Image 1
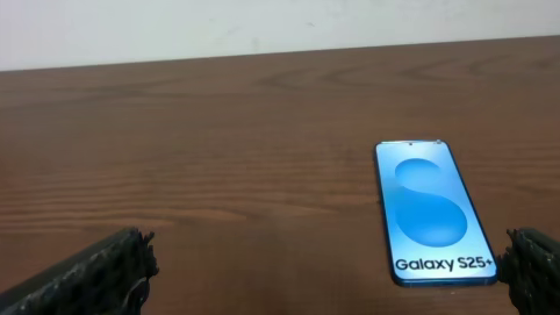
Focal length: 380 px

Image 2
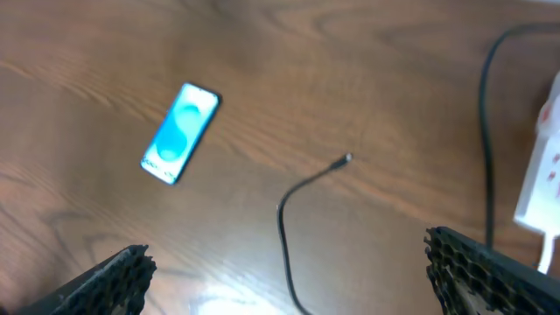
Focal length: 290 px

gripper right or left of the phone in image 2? right
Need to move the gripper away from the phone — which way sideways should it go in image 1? left
